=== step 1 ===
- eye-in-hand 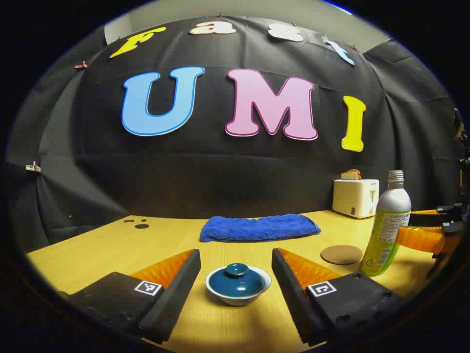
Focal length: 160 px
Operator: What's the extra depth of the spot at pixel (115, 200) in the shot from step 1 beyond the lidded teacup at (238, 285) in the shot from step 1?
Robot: 39.4 centimetres.
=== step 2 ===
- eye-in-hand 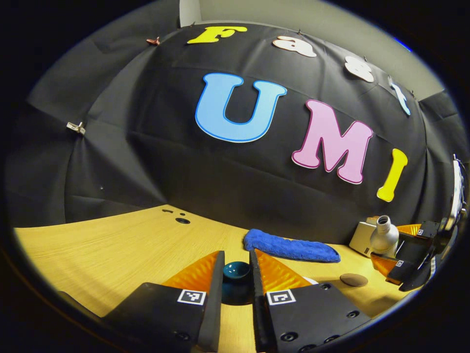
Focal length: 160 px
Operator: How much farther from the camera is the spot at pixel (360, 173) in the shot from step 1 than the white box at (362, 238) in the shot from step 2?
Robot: 7.9 centimetres.
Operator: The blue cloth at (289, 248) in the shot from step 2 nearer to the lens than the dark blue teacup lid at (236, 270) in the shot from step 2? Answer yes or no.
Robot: No.
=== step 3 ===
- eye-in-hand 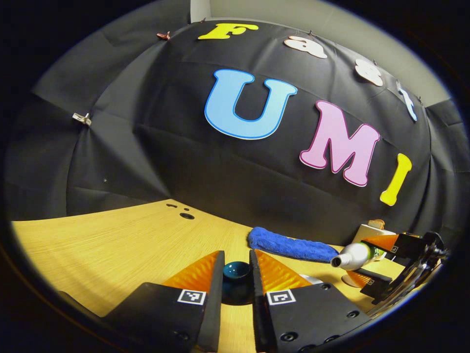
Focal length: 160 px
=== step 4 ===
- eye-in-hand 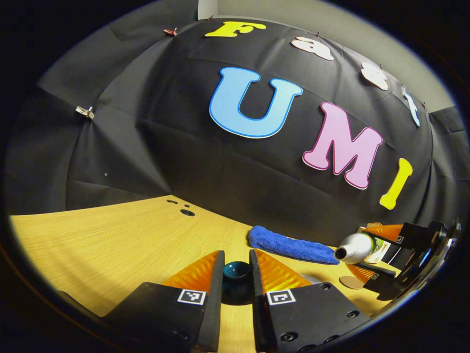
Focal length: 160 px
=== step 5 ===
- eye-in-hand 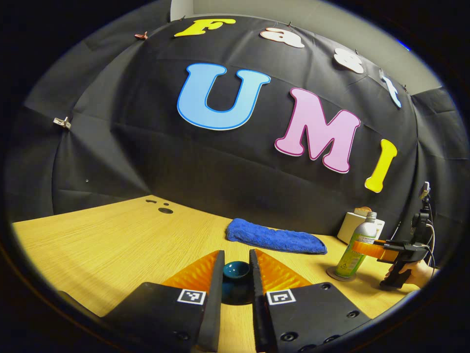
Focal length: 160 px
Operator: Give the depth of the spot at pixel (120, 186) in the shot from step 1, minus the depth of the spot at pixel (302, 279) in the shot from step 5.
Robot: 42.9 centimetres.
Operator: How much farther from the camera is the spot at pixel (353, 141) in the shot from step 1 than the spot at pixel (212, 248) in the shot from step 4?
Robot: 20.3 centimetres.
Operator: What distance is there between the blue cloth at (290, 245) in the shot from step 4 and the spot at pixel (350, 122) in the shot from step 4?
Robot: 59.4 centimetres.
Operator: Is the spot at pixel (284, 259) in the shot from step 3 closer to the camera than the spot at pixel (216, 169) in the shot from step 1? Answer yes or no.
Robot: Yes.
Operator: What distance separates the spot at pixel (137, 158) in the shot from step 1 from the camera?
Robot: 48.8 centimetres.
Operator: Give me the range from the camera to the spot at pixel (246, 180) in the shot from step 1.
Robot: 53.3 centimetres.
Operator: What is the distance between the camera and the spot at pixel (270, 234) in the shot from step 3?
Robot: 48.9 centimetres.
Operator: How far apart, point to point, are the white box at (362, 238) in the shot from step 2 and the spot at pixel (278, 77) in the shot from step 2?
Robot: 86.4 centimetres.
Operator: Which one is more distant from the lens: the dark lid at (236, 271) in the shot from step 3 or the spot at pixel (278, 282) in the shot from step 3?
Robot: The dark lid at (236, 271) in the shot from step 3.
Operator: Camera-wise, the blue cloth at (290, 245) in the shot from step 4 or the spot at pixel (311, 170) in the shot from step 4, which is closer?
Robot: The blue cloth at (290, 245) in the shot from step 4.
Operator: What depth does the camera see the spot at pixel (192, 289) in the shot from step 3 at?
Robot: 6.8 centimetres.
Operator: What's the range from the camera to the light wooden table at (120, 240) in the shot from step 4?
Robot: 19.6 centimetres.
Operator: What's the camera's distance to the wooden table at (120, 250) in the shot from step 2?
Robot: 19.5 centimetres.
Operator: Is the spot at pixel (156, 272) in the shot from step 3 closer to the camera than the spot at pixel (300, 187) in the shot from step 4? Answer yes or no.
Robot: Yes.
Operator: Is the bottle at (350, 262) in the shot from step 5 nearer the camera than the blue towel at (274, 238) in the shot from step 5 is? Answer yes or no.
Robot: Yes.
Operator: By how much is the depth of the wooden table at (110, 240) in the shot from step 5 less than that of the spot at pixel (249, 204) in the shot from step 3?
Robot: 38.3 centimetres.
